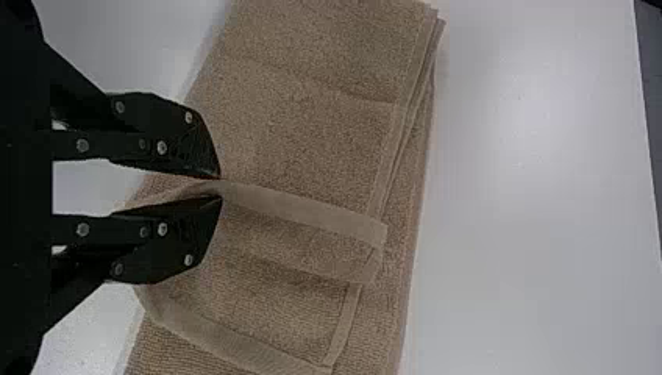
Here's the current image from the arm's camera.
(1) Would you say point (580, 132) or point (244, 224) is farther from the camera?
Solution: point (580, 132)
(2) Estimate the real-world distance between point (270, 166) and point (614, 266). Measure in inches.
Solution: 11.5 inches
(3) Report the depth value at point (241, 139). Measure in inches.
Solution: 10.2 inches
(4) Depth of point (270, 166) from the viewer, in inches?
Solution: 10.0 inches
